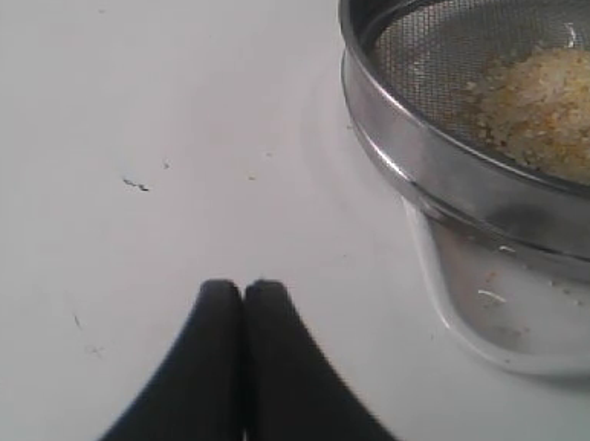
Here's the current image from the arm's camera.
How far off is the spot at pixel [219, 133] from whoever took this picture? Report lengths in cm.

34.2 cm

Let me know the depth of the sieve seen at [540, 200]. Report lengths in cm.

25.2 cm

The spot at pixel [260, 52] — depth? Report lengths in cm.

38.5 cm

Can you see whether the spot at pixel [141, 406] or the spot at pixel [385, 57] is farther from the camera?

the spot at pixel [385, 57]

